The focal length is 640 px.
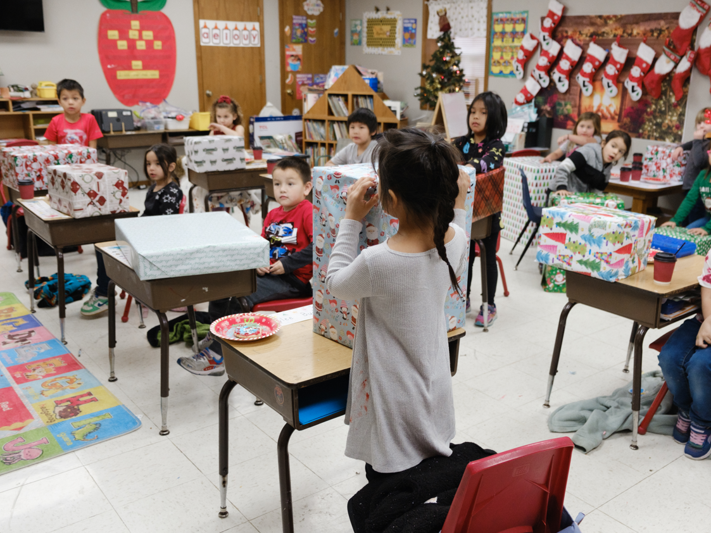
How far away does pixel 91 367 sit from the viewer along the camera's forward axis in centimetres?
331

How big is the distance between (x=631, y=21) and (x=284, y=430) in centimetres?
577

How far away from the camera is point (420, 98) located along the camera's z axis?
738 centimetres

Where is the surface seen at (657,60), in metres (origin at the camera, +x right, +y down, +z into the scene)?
(2.78, -1.90, 5.82)

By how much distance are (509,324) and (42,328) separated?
278 cm

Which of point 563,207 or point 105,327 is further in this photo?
point 105,327

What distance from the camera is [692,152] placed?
501cm

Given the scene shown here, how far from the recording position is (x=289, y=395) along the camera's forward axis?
172cm

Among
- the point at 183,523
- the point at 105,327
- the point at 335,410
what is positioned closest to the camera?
the point at 335,410

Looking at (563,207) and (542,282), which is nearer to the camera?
(563,207)

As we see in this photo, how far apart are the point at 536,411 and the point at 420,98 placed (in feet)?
17.0

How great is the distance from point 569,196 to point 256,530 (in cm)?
324

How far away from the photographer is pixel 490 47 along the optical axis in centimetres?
744

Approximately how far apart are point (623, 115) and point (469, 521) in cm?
589

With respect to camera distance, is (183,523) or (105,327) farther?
(105,327)

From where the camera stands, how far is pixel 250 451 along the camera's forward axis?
2.60 metres

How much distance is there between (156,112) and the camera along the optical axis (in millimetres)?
7831

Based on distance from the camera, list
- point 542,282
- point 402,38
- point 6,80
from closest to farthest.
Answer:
1. point 542,282
2. point 6,80
3. point 402,38

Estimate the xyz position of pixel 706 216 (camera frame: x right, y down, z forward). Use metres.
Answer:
(2.60, -0.37, 4.67)

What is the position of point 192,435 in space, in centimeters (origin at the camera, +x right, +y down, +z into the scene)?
(-69, 71, 271)

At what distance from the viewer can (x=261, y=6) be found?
894 centimetres

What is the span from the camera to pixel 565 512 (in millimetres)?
1412

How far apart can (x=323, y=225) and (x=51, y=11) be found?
7071 millimetres
